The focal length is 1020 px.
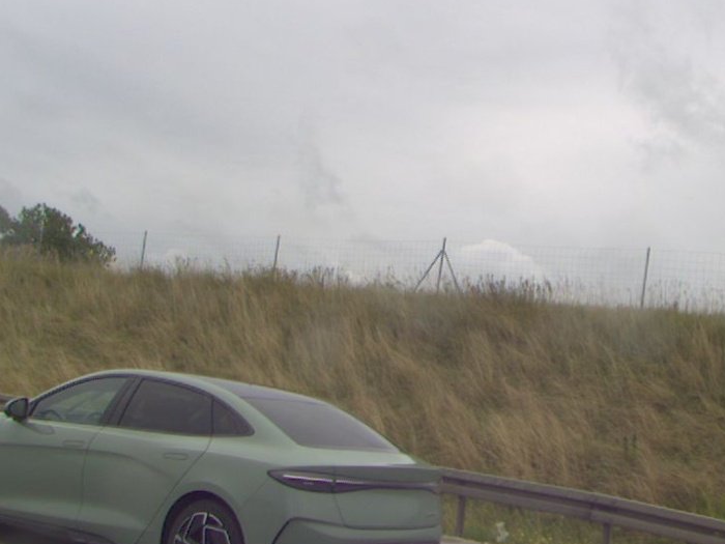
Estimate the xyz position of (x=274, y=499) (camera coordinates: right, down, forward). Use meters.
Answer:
(-0.53, 1.36, 6.30)

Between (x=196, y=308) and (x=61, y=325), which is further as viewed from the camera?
(x=61, y=325)

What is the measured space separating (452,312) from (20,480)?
15.0m

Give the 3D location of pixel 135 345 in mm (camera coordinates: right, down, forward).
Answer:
(-5368, 1745, 25137)

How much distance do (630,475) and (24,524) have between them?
10140mm

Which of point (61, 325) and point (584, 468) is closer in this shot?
point (584, 468)

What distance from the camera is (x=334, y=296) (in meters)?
24.6

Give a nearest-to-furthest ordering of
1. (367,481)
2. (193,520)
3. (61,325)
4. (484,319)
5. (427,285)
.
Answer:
(367,481) < (193,520) < (484,319) < (427,285) < (61,325)

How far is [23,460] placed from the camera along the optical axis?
784 cm

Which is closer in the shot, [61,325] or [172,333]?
[172,333]

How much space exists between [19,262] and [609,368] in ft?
70.2

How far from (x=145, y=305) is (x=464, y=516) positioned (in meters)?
22.2

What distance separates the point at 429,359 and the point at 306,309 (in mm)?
4623

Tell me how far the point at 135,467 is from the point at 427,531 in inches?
94.1

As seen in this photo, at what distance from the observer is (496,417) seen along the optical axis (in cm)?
1832

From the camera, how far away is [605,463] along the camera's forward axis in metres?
15.6

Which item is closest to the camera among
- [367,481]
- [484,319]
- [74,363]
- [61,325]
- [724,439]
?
[367,481]

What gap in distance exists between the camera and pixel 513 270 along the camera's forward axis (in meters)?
22.4

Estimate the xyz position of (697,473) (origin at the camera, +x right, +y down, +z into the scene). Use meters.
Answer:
(5.01, 2.87, 14.67)

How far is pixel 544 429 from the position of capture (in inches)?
645

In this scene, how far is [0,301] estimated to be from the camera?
3050 cm

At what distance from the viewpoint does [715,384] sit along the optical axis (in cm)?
1702

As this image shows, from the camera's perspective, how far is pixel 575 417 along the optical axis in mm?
17187
